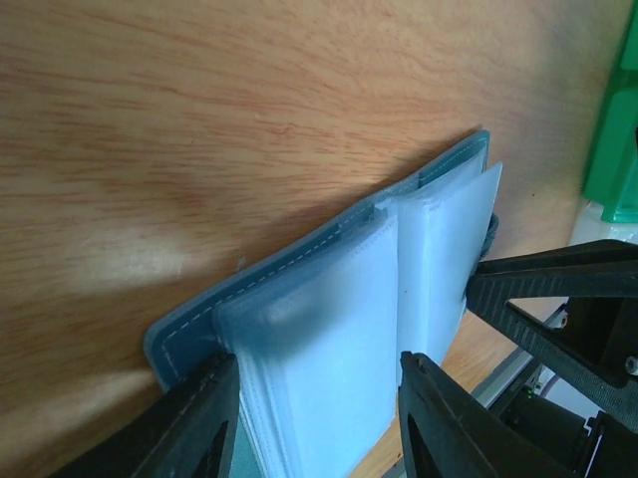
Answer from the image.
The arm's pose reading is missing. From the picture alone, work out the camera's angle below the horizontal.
Around 39°
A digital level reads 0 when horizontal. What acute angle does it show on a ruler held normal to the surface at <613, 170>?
Around 33°
